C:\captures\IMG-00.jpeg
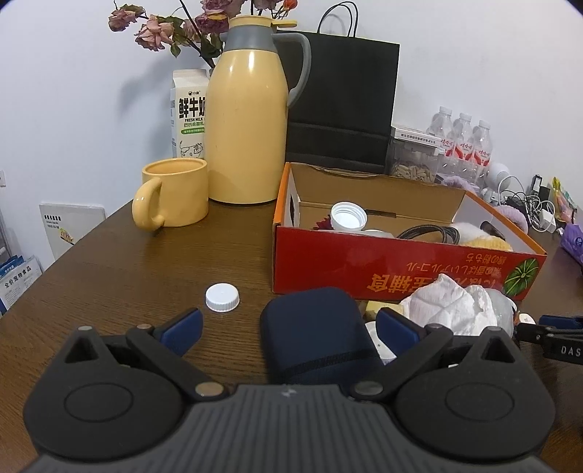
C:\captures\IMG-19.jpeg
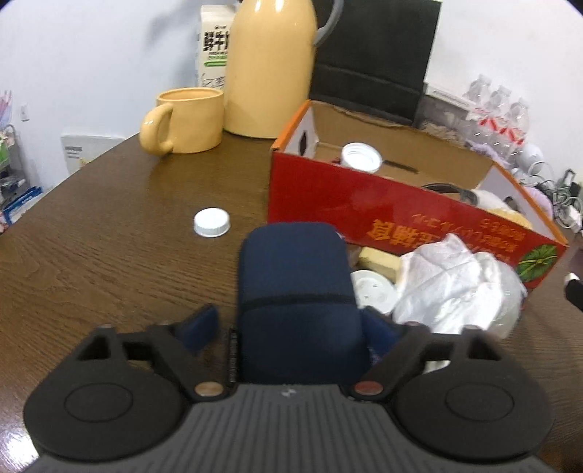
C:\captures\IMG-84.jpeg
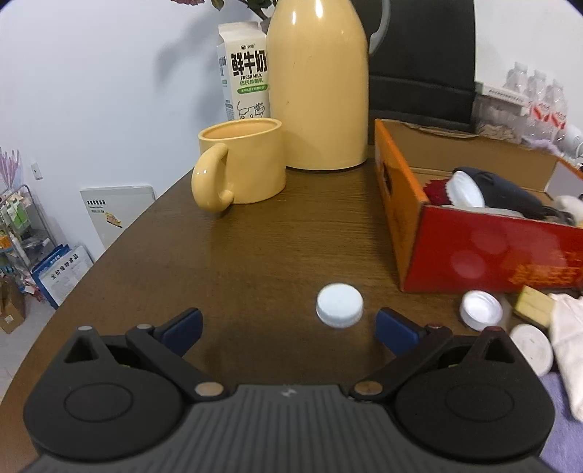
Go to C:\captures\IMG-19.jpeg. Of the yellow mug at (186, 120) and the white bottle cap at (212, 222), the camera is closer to the white bottle cap.
